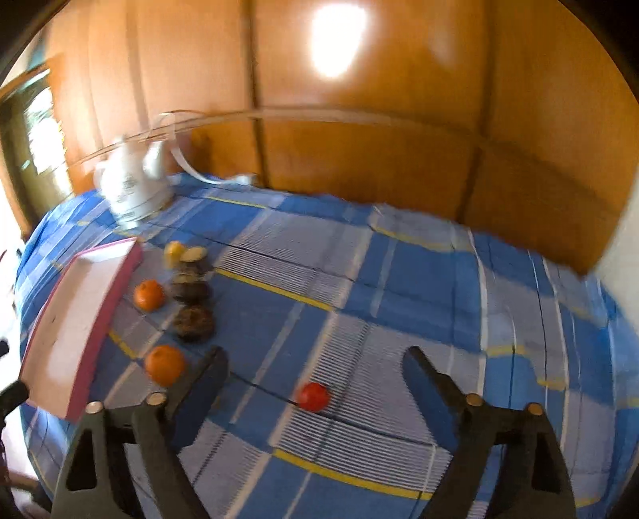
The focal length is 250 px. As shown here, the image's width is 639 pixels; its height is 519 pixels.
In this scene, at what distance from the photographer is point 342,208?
0.399 m

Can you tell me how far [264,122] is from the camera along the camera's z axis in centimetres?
38.9

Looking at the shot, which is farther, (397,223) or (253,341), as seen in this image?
(397,223)

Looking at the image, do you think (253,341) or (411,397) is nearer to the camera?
(411,397)

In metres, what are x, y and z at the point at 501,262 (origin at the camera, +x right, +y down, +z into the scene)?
(0.301, -0.026, 0.311)

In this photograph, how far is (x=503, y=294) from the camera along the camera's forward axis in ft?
0.878

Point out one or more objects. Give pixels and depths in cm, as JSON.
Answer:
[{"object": "small red fruit", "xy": [314, 396], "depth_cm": 18.4}]

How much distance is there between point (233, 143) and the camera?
43.9 centimetres

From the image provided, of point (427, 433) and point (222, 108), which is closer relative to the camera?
point (427, 433)

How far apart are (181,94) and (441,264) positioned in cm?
61.9

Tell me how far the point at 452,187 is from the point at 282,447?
434 millimetres

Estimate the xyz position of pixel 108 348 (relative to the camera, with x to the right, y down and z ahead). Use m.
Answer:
(-0.256, 0.086, 0.217)

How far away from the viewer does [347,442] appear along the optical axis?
170mm

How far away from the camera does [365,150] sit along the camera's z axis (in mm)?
367

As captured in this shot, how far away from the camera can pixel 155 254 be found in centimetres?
33.3

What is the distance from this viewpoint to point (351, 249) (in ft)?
1.083

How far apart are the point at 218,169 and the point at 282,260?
342 mm

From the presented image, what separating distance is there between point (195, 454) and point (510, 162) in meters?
0.554
